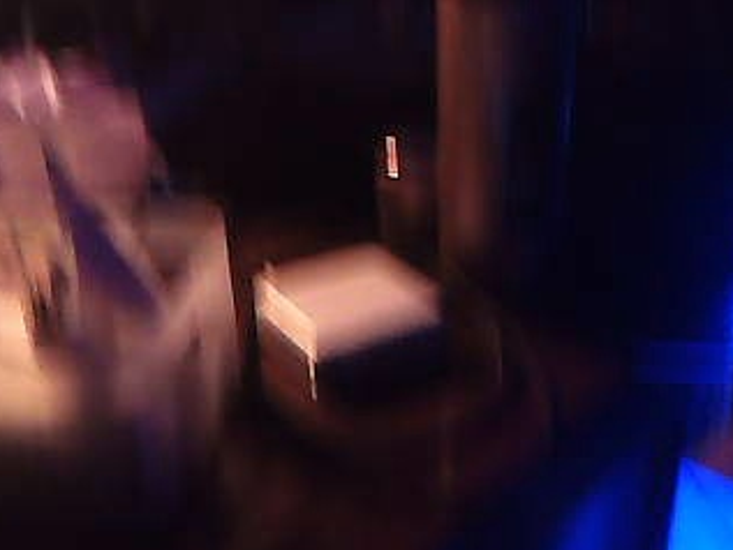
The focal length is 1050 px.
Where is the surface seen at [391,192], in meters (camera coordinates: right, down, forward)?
(0.015, -0.050, 0.637)

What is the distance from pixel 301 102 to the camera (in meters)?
0.934

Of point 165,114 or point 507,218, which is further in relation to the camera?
point 165,114

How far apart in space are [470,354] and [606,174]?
29.5 cm

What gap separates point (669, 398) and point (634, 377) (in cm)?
3.0

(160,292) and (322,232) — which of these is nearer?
(160,292)

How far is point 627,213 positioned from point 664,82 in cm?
17.7

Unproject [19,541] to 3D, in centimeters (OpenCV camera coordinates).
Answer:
(-14.1, 10.9, 42.9)

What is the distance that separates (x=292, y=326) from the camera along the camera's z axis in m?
0.528

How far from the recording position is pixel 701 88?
819mm

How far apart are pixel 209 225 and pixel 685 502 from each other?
0.828 feet

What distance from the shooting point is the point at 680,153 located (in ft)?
2.679

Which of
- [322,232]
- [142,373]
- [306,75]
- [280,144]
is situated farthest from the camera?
[306,75]

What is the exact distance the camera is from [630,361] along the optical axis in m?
0.539

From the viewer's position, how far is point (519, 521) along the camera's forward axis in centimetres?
45.6

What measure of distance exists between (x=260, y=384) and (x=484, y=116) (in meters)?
0.181

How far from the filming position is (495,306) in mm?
590

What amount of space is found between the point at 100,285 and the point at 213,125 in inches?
18.62

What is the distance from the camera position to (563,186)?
57.3cm

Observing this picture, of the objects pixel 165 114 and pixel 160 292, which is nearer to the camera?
pixel 160 292

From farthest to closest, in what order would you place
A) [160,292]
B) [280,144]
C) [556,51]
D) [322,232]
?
1. [280,144]
2. [322,232]
3. [556,51]
4. [160,292]

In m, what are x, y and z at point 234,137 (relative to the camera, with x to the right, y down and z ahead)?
(-0.106, -0.110, 0.856)

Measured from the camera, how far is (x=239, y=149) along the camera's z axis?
2.721 feet
